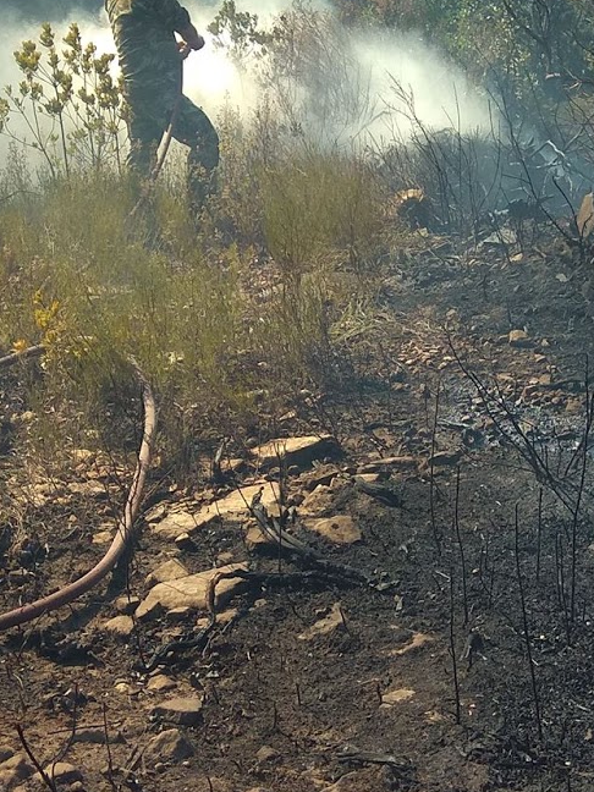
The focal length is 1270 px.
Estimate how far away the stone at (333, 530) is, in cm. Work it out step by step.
Edges: (307, 530), (357, 523)
Physical size ≈ 16.7 cm
Apparent size = √((357 - 307)² + (530 - 523)²) = 50 px
Distance from the camera = focal length · physical size / apparent size = 1270 · 16.7 / 50 = 424.2 cm
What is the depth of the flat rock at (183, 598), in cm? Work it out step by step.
Edges: (136, 607), (245, 586)
Physical size ≈ 33.0 cm
Apparent size = √((245 - 136)² + (607 - 586)²) = 111 px
Distance from the camera = focal length · physical size / apparent size = 1270 · 33.0 / 111 = 377.6 cm
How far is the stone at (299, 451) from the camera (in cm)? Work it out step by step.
Edges: (250, 456), (338, 447)
Physical size ≈ 33.8 cm
Apparent size = √((338 - 250)² + (456 - 447)²) = 88 px
Distance from the camera = focal length · physical size / apparent size = 1270 · 33.8 / 88 = 487.8 cm
